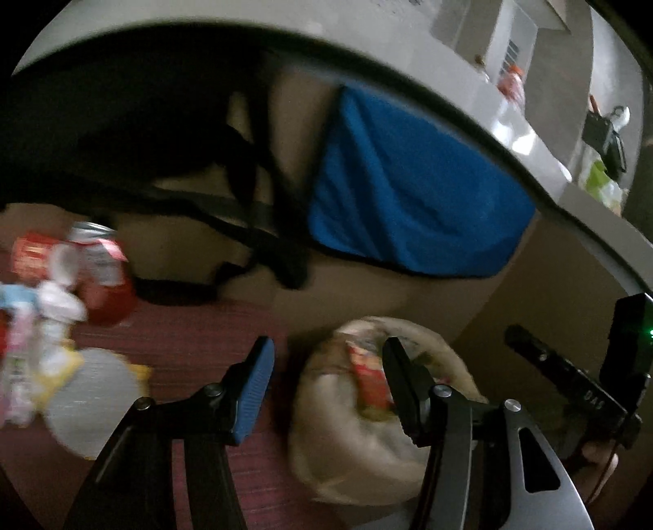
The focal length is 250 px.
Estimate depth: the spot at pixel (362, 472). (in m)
Somewhere near 0.176 m.
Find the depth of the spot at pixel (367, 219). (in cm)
24.7 cm from the camera.
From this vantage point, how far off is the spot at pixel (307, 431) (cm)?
Roughly 21.4 cm.
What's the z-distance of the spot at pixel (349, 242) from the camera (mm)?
I'd estimate 263 mm.
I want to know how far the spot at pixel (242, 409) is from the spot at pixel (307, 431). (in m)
I'd say 0.183 m.
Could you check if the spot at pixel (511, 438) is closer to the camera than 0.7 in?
No.
